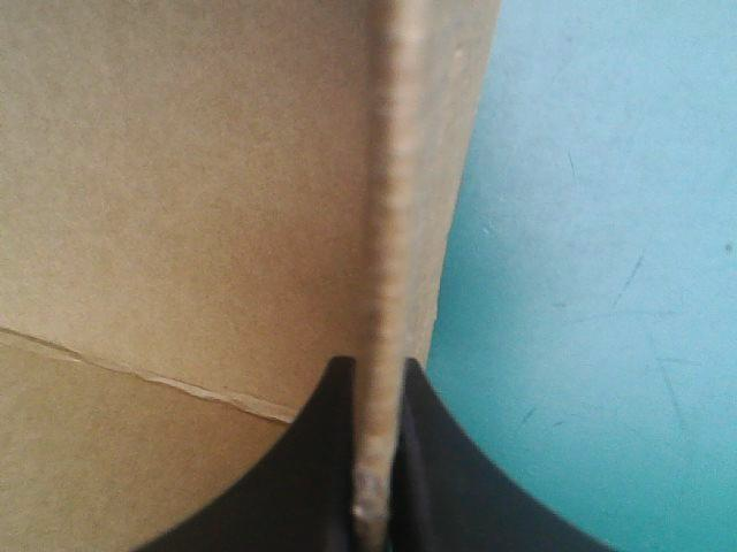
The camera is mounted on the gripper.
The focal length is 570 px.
### What's the distance to point (489,225) from the camera position?
about 0.266 m

### For point (440,383) and point (304,535), whose distance to the camera is larger?
point (440,383)

### Estimate the distance between the camera and point (455,533).
about 0.062 m

### Is point (463,254) more distant from the camera than 0.4 m?
no

### At what distance from the camera does point (531,206) appear?
about 0.262 m

